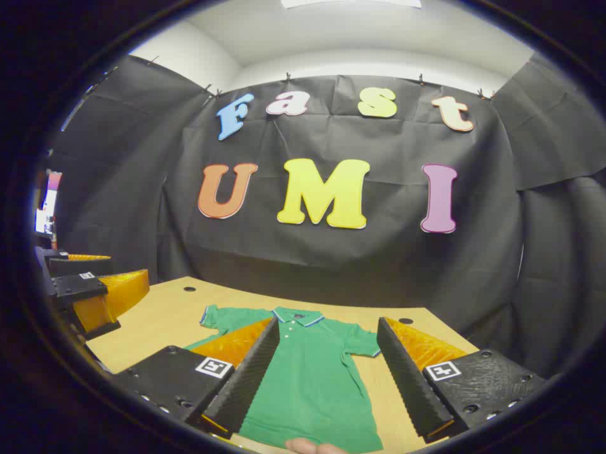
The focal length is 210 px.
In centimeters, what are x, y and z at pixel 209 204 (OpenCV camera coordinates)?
(-45.8, -12.3, 90.2)

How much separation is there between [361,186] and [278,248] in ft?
1.401

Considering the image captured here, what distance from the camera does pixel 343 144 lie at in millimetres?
843

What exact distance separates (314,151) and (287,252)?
518mm

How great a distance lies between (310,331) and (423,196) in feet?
2.269

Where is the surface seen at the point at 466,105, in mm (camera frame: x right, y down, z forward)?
(911, -842, 665)

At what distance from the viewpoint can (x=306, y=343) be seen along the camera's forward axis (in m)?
0.448

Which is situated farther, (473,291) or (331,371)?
(473,291)

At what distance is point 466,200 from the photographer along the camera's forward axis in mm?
637

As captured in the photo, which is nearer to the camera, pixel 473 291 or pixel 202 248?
pixel 473 291

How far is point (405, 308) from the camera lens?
0.690 meters

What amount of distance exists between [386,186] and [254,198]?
1.828 ft

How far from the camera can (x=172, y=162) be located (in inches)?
38.92

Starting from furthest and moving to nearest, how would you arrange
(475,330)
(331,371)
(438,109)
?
1. (438,109)
2. (475,330)
3. (331,371)

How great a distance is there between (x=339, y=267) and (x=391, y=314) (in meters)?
0.292

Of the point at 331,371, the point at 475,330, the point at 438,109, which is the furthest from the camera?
the point at 438,109

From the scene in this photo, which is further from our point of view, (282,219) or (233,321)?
(282,219)

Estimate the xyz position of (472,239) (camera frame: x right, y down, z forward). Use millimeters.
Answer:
(682, 56, 607)

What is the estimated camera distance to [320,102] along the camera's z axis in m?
0.917

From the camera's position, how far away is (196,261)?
34.16 inches

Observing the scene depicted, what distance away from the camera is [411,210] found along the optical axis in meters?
0.688

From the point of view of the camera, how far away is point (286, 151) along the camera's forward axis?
88.9cm

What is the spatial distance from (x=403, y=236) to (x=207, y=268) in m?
0.850
